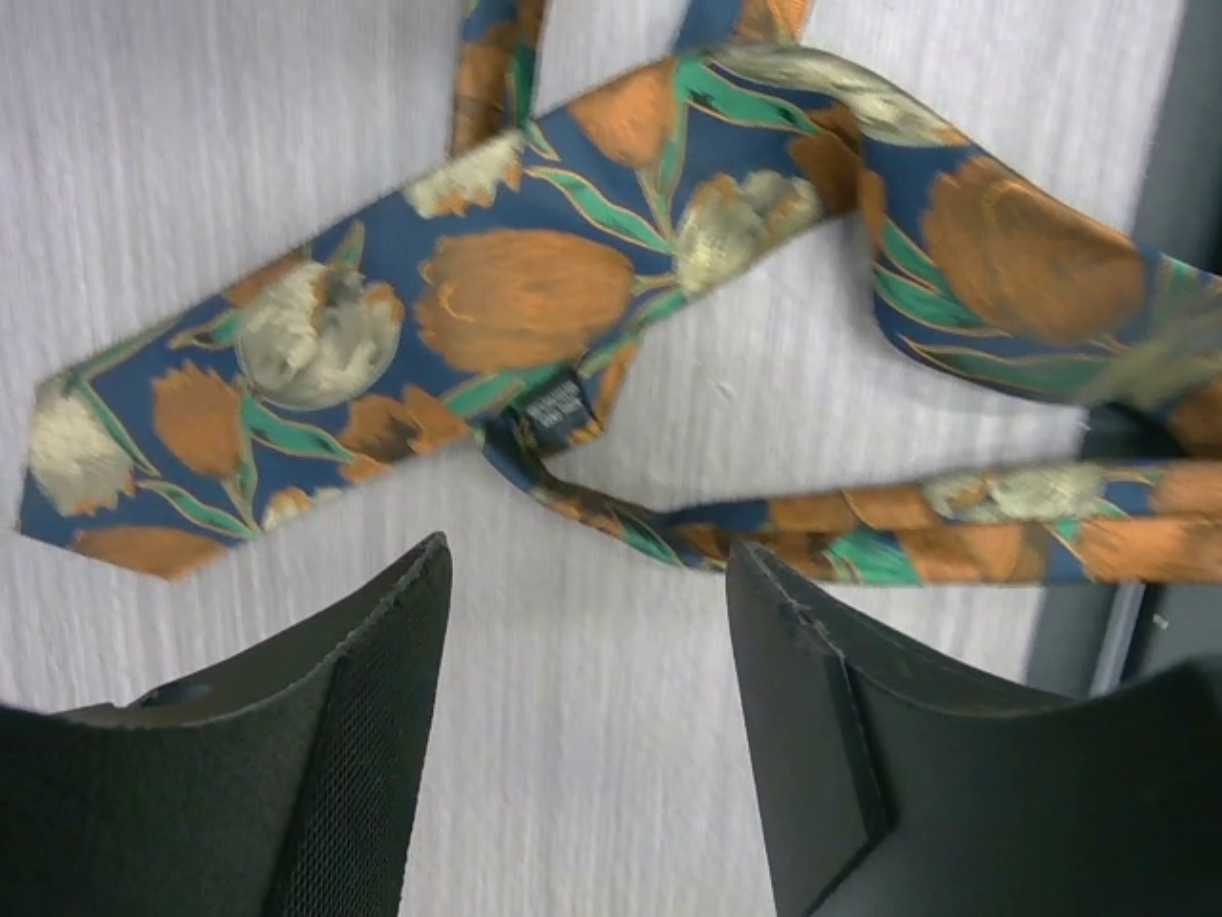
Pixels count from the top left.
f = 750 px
Going to the orange flower seen at (1037, 268) after the necktie seen at (482, 304), would the gripper head right or left?

right

If this photo were rotated 90 degrees clockwise, would the necktie seen at (482, 304) be below or above the orange flower seen at (1037, 268)?

above

